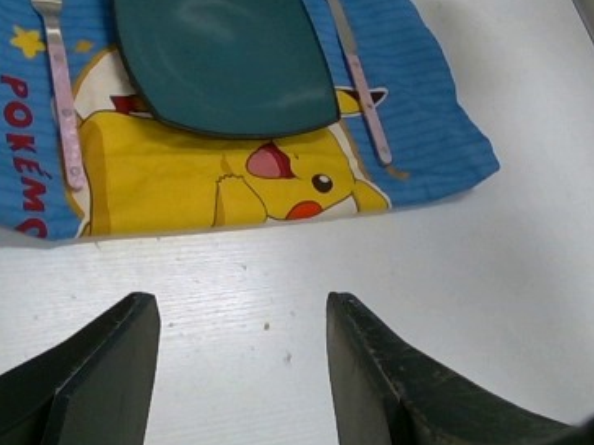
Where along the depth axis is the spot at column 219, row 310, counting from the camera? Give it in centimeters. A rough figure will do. Around 44 cm.
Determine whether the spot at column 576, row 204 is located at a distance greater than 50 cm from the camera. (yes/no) yes
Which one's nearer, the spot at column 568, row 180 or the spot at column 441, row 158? Should be the spot at column 441, row 158.
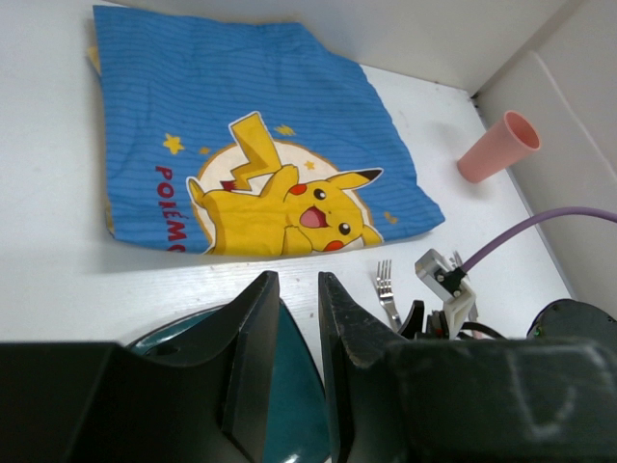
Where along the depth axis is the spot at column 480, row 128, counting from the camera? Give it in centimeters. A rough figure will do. Around 86 cm.
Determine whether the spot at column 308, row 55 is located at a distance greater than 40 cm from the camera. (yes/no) yes
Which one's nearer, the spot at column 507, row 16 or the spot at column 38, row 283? Should be the spot at column 38, row 283.
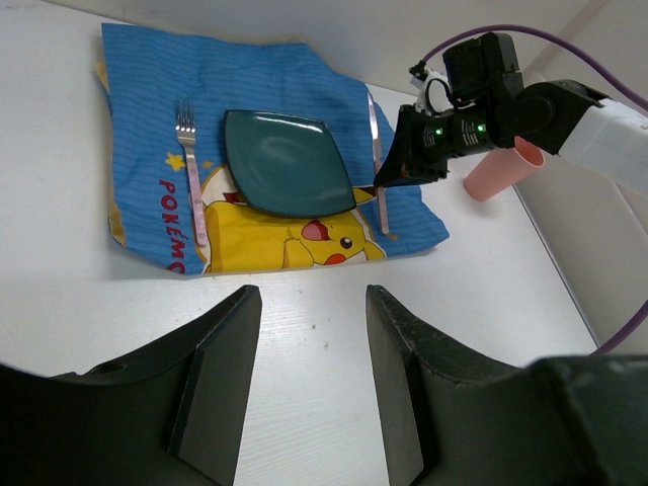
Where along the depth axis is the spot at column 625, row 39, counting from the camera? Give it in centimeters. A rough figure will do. Around 73 cm.
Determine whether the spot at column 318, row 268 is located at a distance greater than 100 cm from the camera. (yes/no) no
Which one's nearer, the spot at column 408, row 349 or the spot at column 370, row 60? Should be the spot at column 408, row 349.
